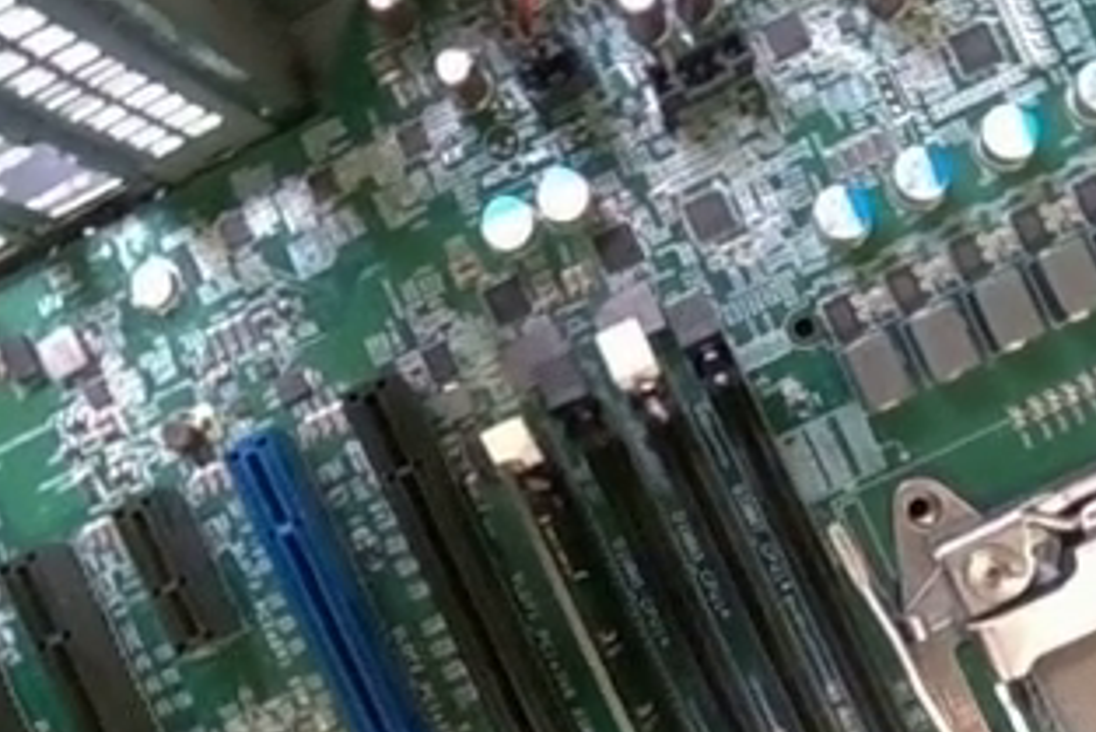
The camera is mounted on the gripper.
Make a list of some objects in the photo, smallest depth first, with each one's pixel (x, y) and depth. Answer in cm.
- white plastic connector: [625, 348]; 19.3 cm
- white plastic connector: [509, 446]; 19.3 cm

